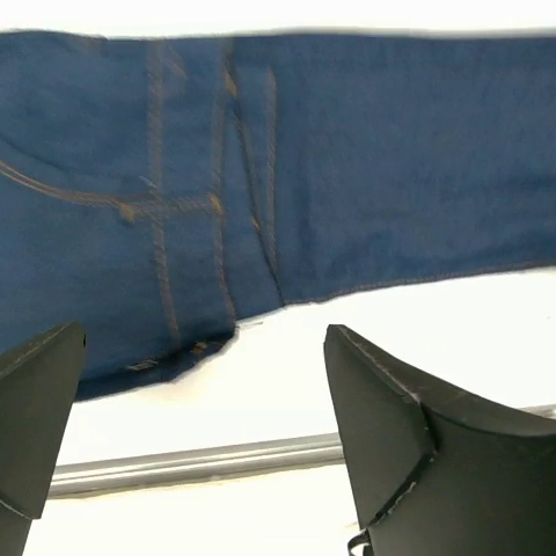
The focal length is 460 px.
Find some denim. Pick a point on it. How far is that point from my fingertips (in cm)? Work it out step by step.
Where the fingertips would meet: pixel (201, 333), depth ≈ 14.9 cm
Denim: pixel (155, 194), depth ≈ 29.1 cm
Ahead = object depth - fingertip depth = 29.1 - 14.9 = 14.2 cm
Right of the fingertips ≈ -3.5 cm
Down from the fingertips ≈ -7.3 cm
Total distance = sqrt(ahead^2 + right^2 + down^2) = sqrt(14.2^2 + (-3.5)^2 + (-7.3)^2) = 16.3 cm
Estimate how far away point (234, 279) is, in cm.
31.6
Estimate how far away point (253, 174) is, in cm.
29.7
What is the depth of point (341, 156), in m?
0.30
